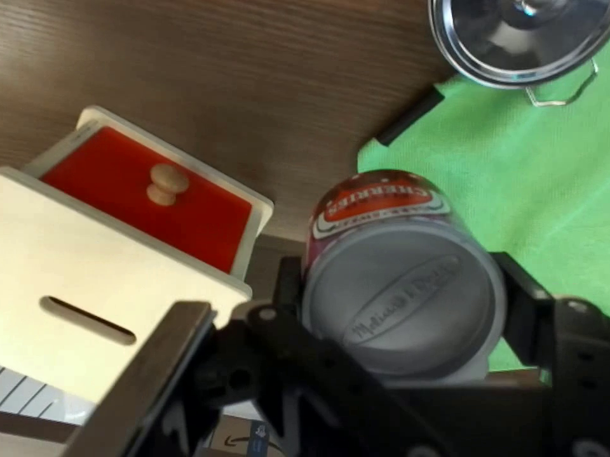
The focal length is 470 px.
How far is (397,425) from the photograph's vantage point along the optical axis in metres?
0.073

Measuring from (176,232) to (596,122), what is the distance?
25.8 cm

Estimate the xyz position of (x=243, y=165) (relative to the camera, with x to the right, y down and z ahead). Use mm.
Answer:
(-44, -45, 336)

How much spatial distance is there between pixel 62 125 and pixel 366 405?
1.080 ft

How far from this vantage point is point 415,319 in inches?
5.92

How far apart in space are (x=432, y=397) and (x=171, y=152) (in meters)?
0.280

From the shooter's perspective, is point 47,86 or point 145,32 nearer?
point 145,32

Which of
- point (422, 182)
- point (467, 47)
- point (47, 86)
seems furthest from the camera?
point (47, 86)

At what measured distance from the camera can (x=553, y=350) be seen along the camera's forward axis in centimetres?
9.7

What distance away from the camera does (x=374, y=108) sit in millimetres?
296

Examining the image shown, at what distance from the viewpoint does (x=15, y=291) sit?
0.283 metres

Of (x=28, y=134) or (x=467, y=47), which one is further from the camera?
(x=28, y=134)

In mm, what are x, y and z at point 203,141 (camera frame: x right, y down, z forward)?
(-71, -61, 329)

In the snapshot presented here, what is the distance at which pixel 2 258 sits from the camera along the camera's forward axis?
27.3 centimetres

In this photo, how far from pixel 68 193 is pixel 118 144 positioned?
0.063 meters

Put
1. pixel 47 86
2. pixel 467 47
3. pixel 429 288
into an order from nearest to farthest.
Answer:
pixel 429 288
pixel 467 47
pixel 47 86

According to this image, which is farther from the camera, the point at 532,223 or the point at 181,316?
the point at 532,223

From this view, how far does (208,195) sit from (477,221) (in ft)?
0.629

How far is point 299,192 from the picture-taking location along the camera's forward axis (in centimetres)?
34.1

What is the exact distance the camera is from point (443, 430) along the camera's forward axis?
0.272ft

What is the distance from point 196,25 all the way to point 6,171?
0.438ft

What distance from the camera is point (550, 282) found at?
1.140ft

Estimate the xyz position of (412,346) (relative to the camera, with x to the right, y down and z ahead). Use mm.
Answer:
(35, 39, 152)
